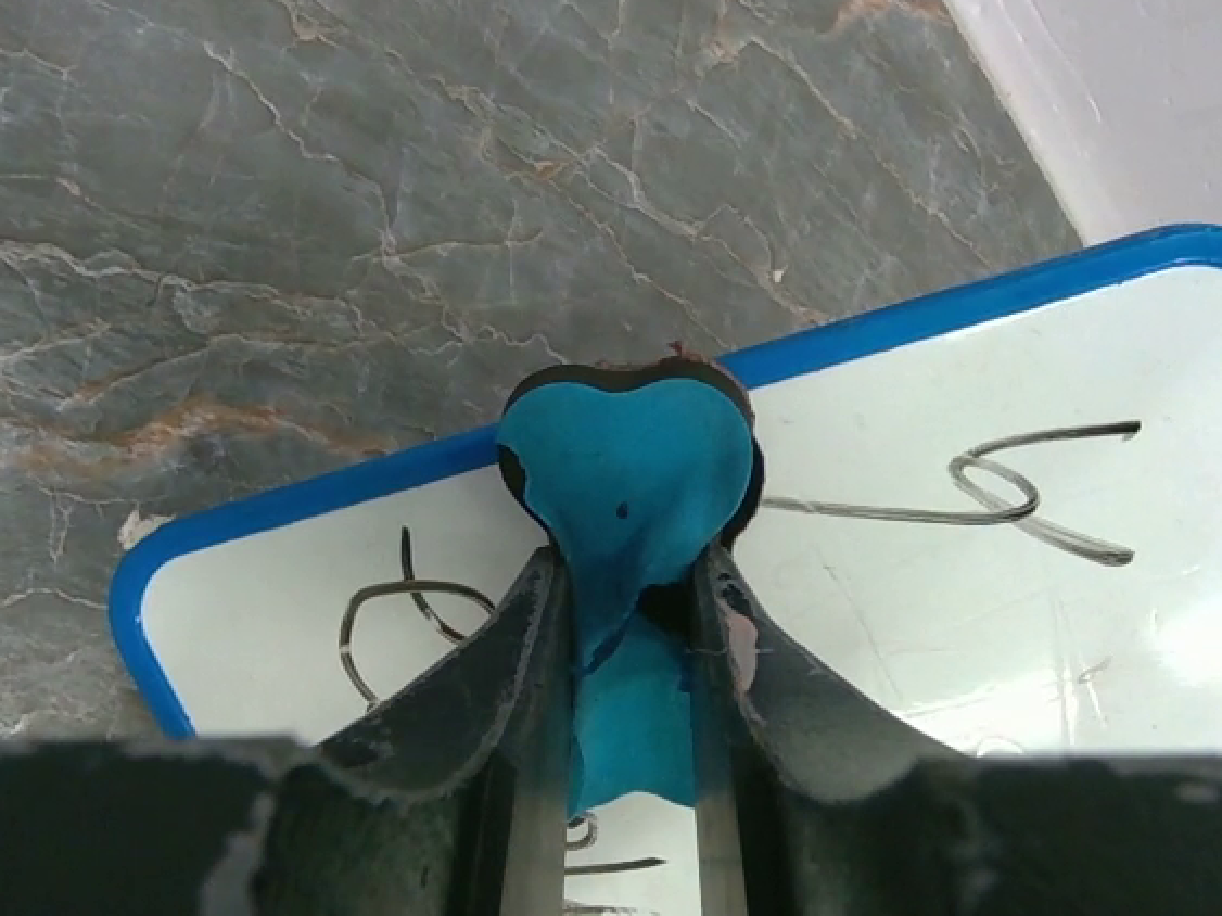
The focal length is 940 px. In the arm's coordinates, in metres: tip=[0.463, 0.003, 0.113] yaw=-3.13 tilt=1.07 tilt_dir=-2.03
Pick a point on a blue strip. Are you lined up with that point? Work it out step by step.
Blue strip: pixel (1181, 244)
Where the gripper would land if lowered straight down: (532, 557)
Error right in the picture: about 0.063 m
Error up in the picture: about 0.050 m
Picture right, in the arm's axes = (cos(yaw), sin(yaw)) = (cos(-3.13), sin(-3.13)) = (-1.000, -0.012)
Picture up, in the arm's axes = (-sin(yaw), cos(yaw)) = (0.012, -1.000)
Move = error right * picture right + error up * picture up = 0.063 * (-1.000, -0.012) + 0.050 * (0.012, -1.000) = (-0.062, -0.051) m
Target = tip + move = (0.463, 0.003) + (-0.062, -0.051) = (0.401, -0.048) m
Distance to move = sqrt((-0.062)^2 + (-0.051)^2) = 0.080 m
Lined up (within 0.02 m)? 0.080 >= 0.02, so no
